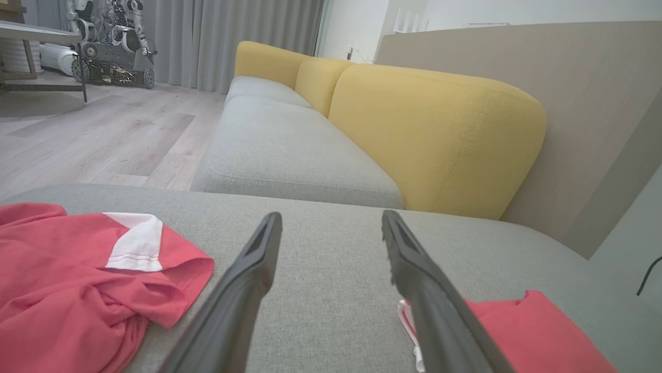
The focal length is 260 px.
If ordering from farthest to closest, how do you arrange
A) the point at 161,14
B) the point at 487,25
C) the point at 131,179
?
the point at 161,14
the point at 487,25
the point at 131,179

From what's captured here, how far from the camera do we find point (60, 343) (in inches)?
5.36

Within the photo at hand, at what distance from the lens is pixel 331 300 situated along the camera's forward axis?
26.3cm

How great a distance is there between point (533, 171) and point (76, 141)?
1966 millimetres

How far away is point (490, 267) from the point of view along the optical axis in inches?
15.23

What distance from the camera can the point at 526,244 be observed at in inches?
20.12

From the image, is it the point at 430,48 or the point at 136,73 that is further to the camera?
the point at 136,73

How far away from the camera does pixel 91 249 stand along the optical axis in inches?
8.95

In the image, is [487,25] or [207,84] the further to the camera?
[207,84]

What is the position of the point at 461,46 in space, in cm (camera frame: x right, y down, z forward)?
(55.4, -59.5, 110.0)

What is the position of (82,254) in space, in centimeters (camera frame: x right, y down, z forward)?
(-22.3, 6.1, 21.9)

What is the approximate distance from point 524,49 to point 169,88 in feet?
10.814

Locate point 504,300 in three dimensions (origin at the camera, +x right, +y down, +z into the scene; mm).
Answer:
(220, 145, 314)

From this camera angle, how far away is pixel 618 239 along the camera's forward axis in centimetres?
70.0

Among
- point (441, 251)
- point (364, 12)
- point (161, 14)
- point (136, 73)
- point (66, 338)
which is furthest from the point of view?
point (161, 14)

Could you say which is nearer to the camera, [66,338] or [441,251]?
[66,338]

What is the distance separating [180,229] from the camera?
314 millimetres

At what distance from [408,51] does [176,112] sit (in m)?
1.825

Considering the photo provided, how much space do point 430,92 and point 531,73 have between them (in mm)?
350

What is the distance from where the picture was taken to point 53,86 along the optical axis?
164.7 cm

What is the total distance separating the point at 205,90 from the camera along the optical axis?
3293mm

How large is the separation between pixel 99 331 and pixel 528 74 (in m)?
1.122

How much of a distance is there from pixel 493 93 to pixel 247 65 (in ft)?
8.411
